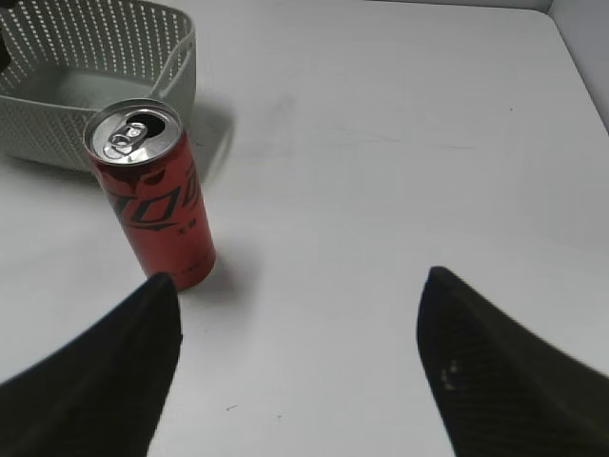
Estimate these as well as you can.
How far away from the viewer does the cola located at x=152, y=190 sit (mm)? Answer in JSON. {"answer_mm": 263}
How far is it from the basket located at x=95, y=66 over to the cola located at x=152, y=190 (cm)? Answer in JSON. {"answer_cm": 30.2}
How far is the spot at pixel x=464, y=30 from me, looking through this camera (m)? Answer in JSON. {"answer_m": 0.584}
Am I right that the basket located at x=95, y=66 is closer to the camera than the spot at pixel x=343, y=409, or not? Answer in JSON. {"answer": false}
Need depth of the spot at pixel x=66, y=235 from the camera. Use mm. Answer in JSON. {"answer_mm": 383}
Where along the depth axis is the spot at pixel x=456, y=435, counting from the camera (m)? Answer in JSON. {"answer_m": 0.102}
